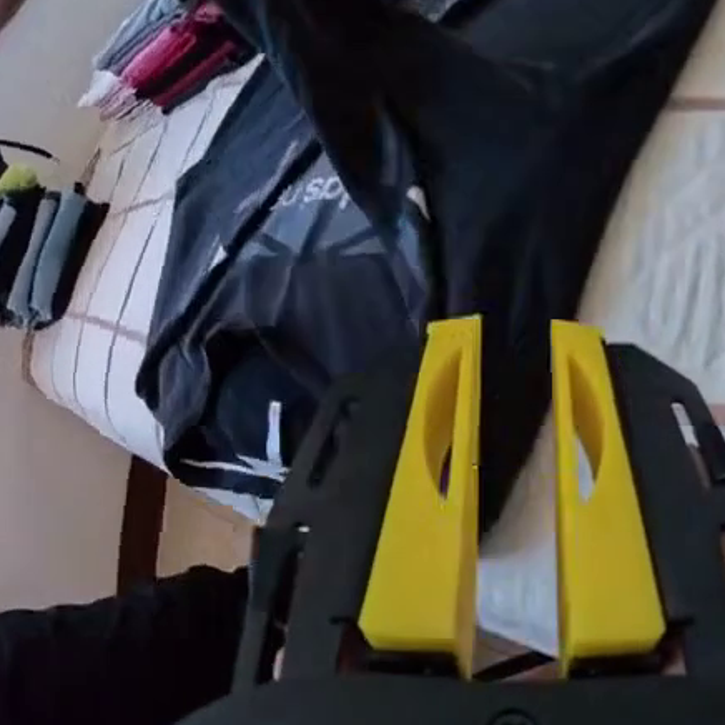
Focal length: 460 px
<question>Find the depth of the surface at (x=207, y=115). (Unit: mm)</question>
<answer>Around 654 millimeters.</answer>
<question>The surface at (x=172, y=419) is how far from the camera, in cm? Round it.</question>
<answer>I'd say 43 centimeters.</answer>
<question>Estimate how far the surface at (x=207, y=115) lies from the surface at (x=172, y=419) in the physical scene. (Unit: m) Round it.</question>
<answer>0.47 meters</answer>
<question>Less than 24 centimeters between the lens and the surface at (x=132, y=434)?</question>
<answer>No</answer>
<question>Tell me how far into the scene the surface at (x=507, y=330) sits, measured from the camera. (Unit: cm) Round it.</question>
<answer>23 centimeters from the camera.</answer>
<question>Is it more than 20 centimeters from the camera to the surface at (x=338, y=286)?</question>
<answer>Yes</answer>
